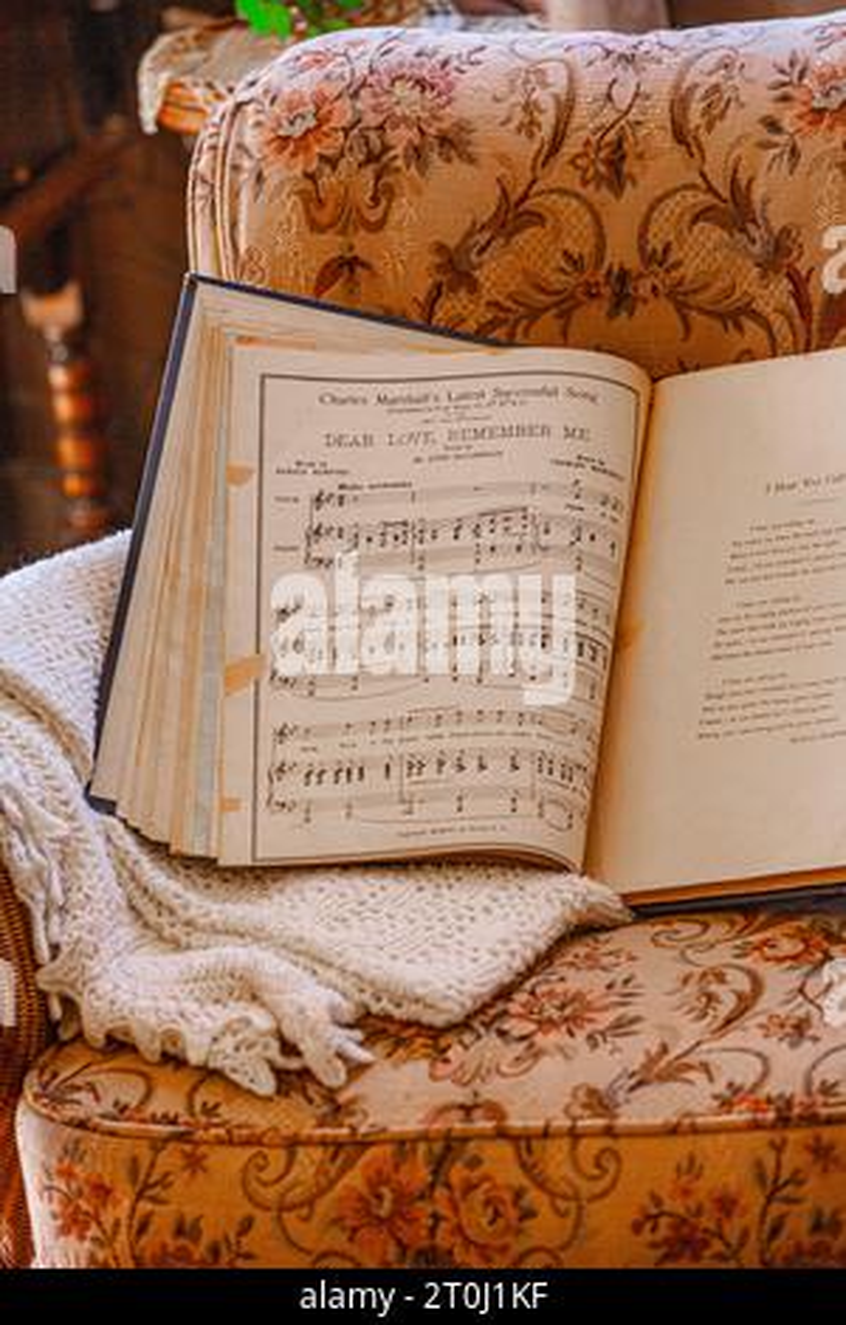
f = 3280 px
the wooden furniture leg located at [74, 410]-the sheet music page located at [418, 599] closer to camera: The sheet music page.
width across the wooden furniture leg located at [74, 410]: 0.04m.
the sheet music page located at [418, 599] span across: 0.23m.
